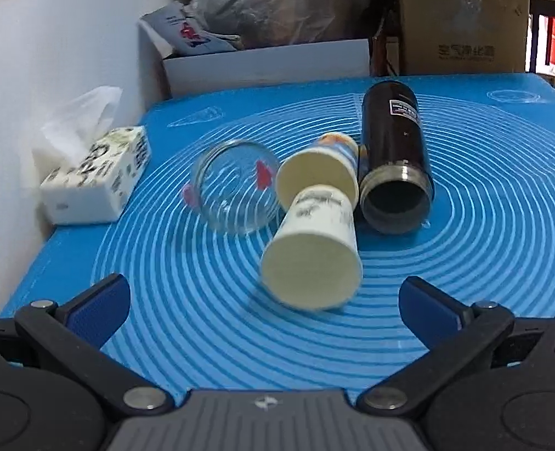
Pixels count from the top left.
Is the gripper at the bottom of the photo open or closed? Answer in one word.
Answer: Open
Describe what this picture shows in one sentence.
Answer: A gripper reaches over a shiny blue surface that holds a group of cups, a dark flask and a box of tissues.
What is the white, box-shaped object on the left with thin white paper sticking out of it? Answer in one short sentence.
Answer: It is a tissue box.
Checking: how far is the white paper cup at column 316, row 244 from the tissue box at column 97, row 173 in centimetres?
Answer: 25.4 cm
